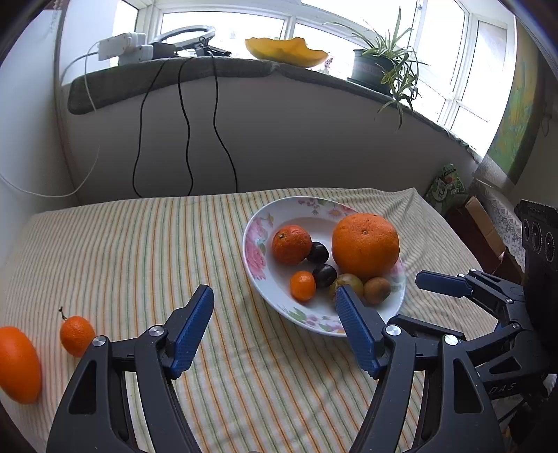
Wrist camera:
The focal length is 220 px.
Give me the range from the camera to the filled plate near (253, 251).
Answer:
19.8 cm
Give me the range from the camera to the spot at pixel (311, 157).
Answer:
48.9 cm
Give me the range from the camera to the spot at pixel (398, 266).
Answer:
21.4 cm
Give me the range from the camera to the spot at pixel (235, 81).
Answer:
31.8 cm
